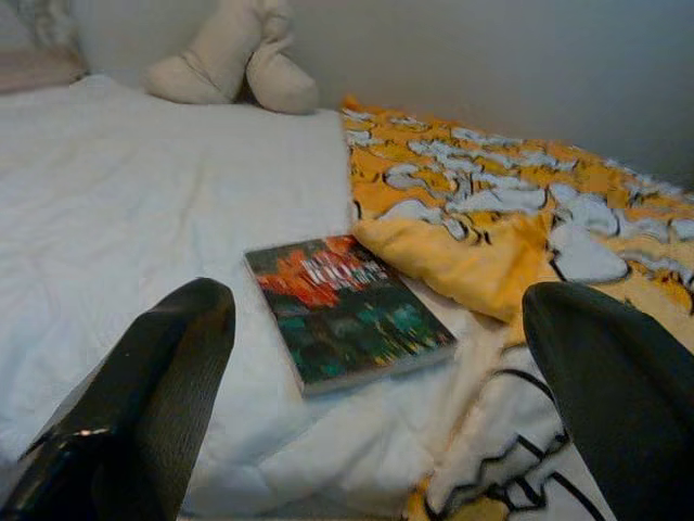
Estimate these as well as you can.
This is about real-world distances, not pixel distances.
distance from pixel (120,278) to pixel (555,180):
0.83 meters.
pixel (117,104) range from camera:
1.01 meters.
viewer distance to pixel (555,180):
0.91 meters.
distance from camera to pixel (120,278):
0.42 meters.
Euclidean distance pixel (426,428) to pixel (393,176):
0.53 meters.
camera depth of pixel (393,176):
0.79 meters.
